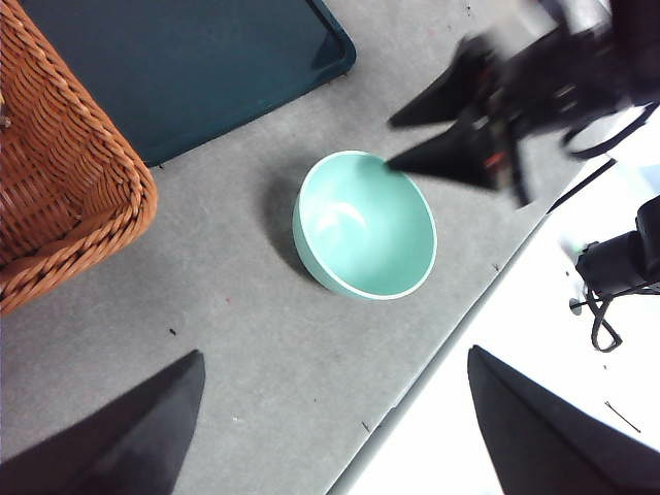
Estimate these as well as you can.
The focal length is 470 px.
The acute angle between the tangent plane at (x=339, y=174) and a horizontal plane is 70 deg.
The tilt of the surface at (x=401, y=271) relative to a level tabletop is 66 deg.
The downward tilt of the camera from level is 56 deg.
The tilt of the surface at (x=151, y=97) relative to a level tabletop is 1 deg.
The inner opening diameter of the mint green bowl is 11.5cm.
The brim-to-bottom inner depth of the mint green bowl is 5.6cm.
